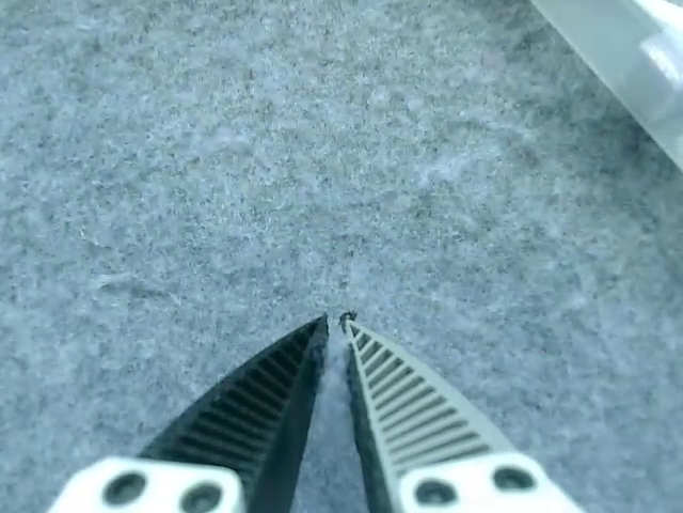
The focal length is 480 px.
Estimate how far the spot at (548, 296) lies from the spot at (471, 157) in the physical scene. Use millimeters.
46
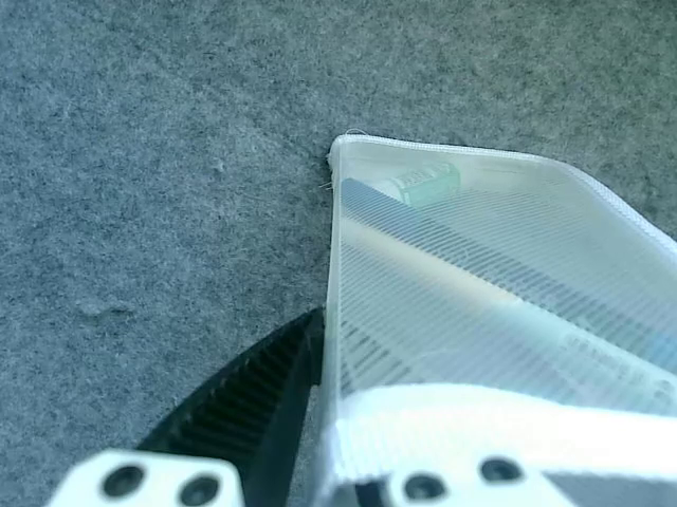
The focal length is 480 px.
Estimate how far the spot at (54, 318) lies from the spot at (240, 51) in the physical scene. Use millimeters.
178
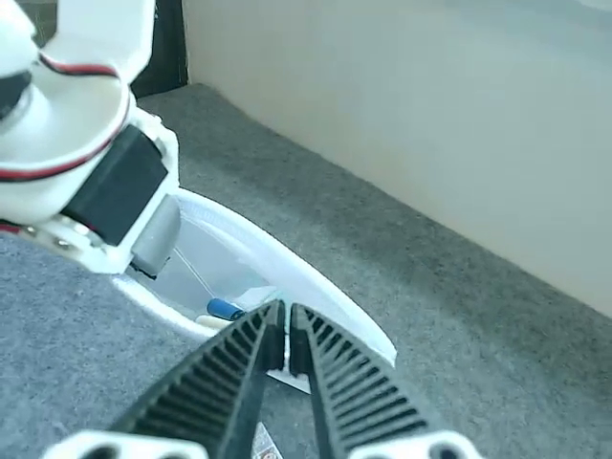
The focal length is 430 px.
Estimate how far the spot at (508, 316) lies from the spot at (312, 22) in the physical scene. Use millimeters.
372
